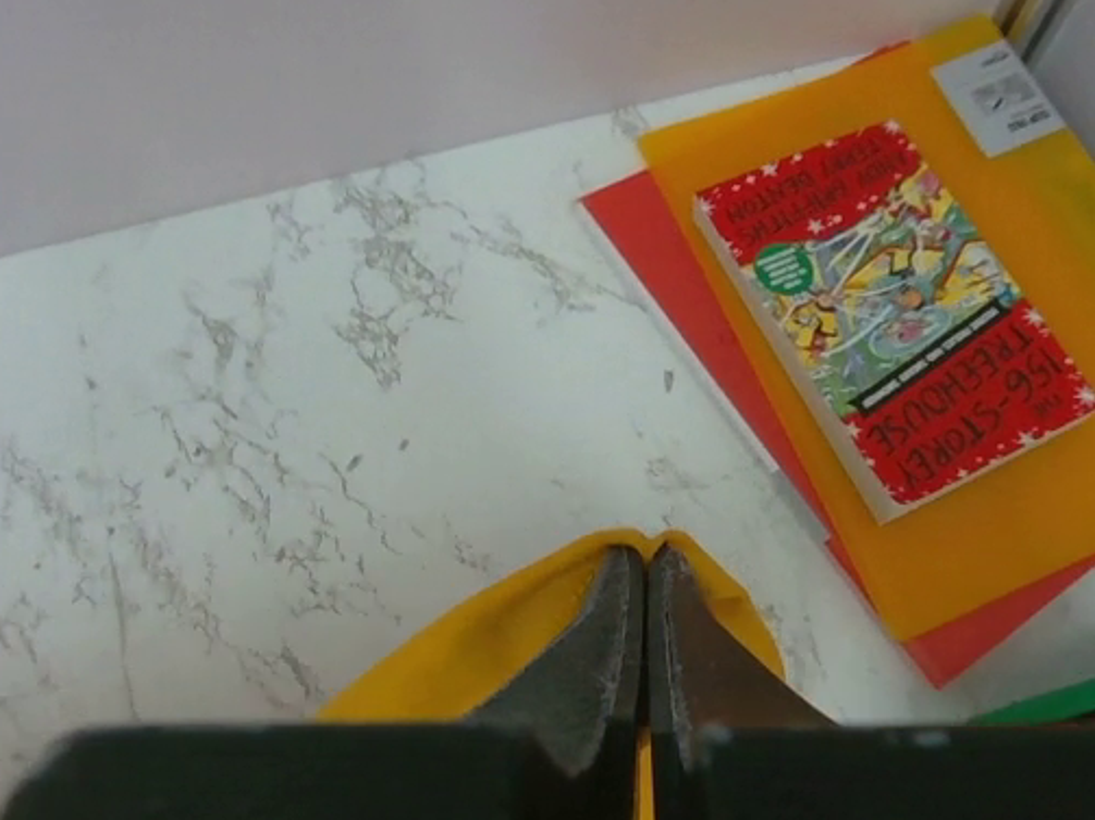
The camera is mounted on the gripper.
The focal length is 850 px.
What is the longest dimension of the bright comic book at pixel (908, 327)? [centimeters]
It comes to about 19.7cm.

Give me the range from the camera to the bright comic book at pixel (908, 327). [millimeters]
It's 433mm away.

